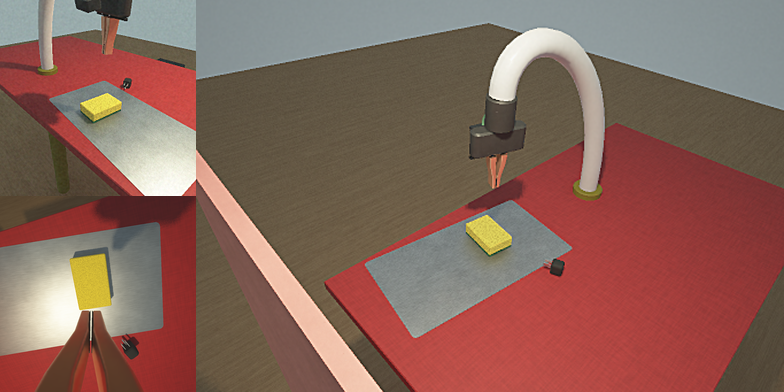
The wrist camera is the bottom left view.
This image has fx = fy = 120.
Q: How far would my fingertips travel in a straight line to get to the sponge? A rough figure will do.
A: 15 cm
